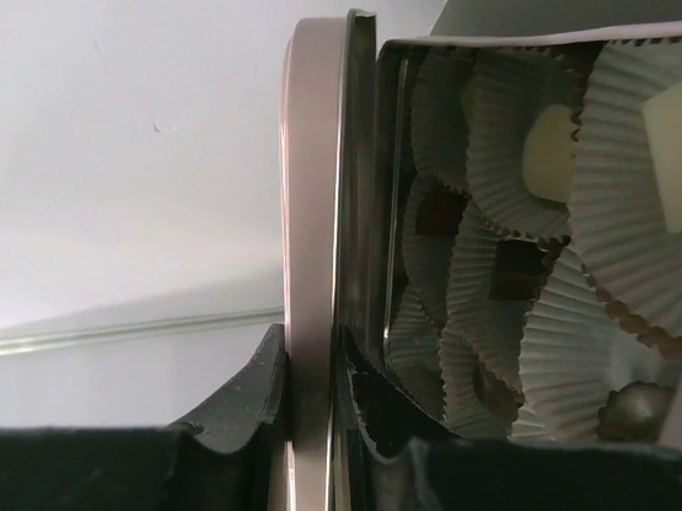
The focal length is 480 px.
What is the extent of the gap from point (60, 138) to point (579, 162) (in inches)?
13.48

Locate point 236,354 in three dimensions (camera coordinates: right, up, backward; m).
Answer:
(-0.236, -0.223, -1.075)

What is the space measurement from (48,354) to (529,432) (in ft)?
3.544

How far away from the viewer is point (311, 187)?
0.106 m

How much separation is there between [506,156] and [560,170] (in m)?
0.029

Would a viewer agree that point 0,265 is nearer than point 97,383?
Yes

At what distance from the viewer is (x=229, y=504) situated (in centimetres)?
5.0

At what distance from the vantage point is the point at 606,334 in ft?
0.520

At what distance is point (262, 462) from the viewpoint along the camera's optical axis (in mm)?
56

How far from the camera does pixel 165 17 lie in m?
0.255

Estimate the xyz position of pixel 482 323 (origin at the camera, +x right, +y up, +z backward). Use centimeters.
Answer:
(6.0, -2.9, -20.5)

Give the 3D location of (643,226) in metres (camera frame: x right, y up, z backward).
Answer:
(0.081, 0.008, -0.130)

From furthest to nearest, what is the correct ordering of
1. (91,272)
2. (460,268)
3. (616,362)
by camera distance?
(91,272)
(460,268)
(616,362)

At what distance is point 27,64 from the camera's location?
269 mm

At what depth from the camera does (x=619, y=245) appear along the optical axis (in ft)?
0.439

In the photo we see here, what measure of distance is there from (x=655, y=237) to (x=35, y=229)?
531 millimetres

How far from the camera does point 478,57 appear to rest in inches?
7.26

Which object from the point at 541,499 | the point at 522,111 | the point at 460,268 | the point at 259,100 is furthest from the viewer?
the point at 259,100

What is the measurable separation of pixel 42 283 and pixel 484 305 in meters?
0.654

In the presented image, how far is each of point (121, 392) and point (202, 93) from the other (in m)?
0.874

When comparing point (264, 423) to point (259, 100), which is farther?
point (259, 100)

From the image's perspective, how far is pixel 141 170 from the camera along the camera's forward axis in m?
0.405

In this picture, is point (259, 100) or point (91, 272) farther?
point (91, 272)
